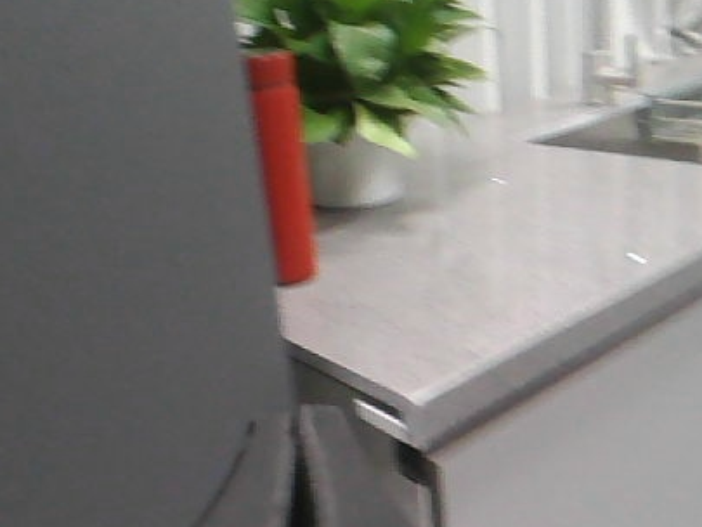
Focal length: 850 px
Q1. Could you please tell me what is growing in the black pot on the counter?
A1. The pot is actually white, and it holds a leafy green plant.

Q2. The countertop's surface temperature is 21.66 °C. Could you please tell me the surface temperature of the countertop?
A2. 21.66 °C

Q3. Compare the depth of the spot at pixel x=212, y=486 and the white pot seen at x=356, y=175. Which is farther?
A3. The white pot seen at x=356, y=175.

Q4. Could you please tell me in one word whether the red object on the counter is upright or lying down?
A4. Upright

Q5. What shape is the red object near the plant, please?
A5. It is a tall, slim cylinder.

